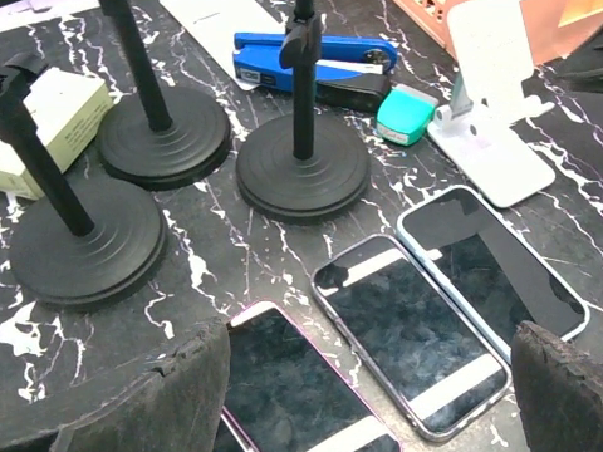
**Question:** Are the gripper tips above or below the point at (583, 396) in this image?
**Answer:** above

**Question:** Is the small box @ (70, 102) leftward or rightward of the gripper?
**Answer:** left

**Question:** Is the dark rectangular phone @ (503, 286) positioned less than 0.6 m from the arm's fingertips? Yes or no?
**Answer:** yes

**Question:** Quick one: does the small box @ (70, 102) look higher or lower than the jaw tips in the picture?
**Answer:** higher

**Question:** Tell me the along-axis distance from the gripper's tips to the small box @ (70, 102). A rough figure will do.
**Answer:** 30 cm

